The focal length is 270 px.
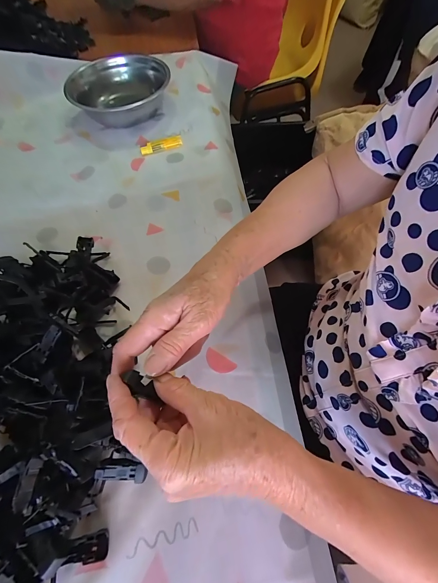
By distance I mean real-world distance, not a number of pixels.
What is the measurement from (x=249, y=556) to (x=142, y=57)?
831mm

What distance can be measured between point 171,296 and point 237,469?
0.13 metres

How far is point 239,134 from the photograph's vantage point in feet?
3.31

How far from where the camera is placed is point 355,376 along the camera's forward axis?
11.45 inches

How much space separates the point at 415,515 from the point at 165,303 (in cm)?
24.1

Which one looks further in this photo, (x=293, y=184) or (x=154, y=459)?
(x=293, y=184)

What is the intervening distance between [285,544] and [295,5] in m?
1.33

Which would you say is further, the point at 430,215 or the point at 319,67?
the point at 319,67

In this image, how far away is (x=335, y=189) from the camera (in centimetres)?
32.5

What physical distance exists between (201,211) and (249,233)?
7.02 inches

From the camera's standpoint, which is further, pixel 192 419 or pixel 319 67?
pixel 319 67

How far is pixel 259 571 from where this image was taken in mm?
237

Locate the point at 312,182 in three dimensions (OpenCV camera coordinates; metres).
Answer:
(0.114, -0.132, 0.328)

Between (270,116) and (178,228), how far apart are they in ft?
2.84

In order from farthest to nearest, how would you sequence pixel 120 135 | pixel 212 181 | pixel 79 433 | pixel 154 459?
pixel 120 135 → pixel 212 181 → pixel 79 433 → pixel 154 459

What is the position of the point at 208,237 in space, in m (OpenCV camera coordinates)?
(-0.017, -0.083, 0.410)

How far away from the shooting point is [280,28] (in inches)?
32.75

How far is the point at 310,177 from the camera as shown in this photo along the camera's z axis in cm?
32.9

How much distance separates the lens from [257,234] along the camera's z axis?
276 millimetres

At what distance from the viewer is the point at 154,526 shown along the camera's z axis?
0.839 feet

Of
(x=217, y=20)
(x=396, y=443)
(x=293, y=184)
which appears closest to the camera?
(x=396, y=443)

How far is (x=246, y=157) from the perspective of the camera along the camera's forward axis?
1044 mm

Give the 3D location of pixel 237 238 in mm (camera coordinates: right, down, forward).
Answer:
(18, -51, 257)
